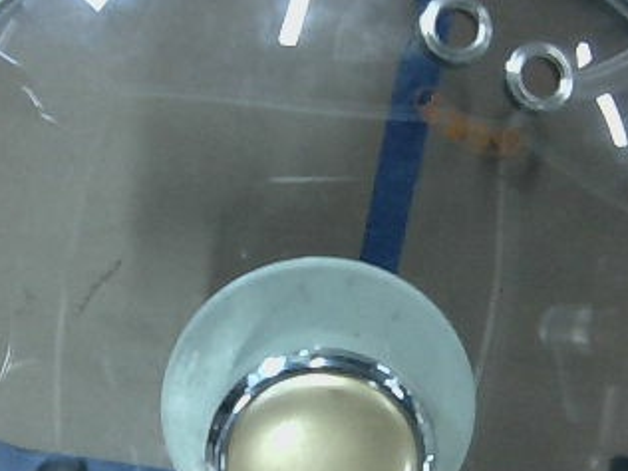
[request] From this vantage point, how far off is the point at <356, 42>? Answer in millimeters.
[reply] 223
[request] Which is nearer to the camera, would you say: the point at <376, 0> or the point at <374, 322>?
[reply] point at <374, 322>
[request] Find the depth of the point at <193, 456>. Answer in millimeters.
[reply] 190
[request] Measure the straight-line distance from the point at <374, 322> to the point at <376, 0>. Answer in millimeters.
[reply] 79
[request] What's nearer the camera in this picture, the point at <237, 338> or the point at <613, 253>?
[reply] point at <237, 338>
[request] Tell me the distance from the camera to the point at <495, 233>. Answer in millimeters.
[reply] 235
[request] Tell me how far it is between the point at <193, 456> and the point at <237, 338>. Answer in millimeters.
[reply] 26
